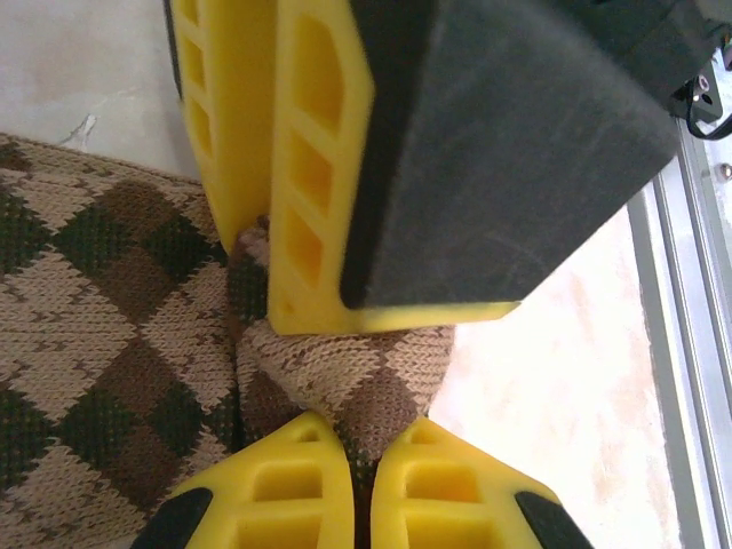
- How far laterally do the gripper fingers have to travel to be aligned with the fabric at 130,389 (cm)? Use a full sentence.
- The sideways correction needed to align the end effector with the fabric at 130,389 is 4.7 cm to the left.
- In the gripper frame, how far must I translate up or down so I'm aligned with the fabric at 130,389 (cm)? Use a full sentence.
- Viewed through the wrist-mounted camera, the fabric at 130,389 is displaced vertically from the gripper's boresight by 1.2 cm up.
